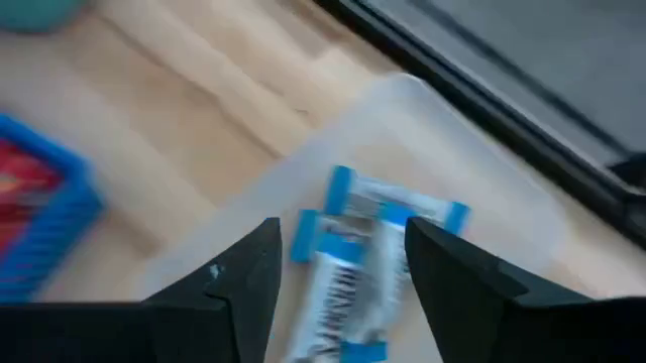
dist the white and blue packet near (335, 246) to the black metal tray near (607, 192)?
209 mm.
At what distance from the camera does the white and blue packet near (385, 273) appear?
182 mm.
